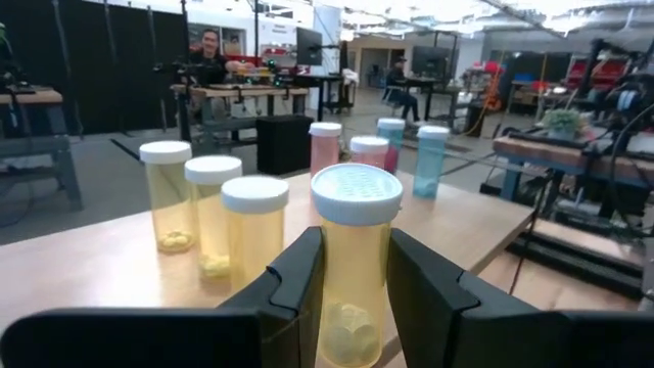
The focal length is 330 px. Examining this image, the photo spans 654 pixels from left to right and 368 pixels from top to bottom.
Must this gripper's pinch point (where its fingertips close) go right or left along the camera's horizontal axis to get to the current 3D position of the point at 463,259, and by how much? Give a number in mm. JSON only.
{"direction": "right", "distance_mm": 73}

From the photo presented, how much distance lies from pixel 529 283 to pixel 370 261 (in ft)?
1.440

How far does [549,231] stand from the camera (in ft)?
1.841

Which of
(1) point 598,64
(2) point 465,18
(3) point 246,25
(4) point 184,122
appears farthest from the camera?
(2) point 465,18

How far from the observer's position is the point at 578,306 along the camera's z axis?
0.395 metres

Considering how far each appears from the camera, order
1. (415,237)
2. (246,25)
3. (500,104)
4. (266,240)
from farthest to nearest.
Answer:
(500,104)
(246,25)
(415,237)
(266,240)

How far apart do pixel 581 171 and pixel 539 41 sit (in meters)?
4.844

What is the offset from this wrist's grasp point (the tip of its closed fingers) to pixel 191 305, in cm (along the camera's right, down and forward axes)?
(-7.4, 3.6, 4.3)

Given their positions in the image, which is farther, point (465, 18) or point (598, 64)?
point (465, 18)

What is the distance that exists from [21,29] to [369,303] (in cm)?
450.0

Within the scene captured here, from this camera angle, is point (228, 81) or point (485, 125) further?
point (485, 125)

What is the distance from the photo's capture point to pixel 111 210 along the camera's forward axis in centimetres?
230.9

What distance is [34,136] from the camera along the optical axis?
7.151ft

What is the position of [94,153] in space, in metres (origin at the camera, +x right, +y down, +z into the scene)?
(-2.488, -0.348, 3.477)

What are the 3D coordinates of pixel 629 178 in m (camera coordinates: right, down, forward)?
(1.035, -0.029, 1.125)

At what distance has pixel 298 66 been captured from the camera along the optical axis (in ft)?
12.646

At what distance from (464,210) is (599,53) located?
8.656ft

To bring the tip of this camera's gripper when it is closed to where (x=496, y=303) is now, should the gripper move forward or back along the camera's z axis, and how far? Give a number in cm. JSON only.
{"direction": "back", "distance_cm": 4.8}

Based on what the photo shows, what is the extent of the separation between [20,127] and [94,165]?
108.4 cm

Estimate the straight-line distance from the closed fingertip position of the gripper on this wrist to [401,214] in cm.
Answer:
16.1

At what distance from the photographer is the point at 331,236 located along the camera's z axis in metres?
0.090

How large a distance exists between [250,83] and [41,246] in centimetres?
364.6

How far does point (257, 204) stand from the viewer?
0.121m

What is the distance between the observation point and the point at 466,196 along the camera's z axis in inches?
12.20

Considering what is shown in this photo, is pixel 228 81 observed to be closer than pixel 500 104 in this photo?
Yes

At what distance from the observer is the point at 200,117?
3.323m

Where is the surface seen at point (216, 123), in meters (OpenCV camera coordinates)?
(-1.106, -0.622, 3.237)
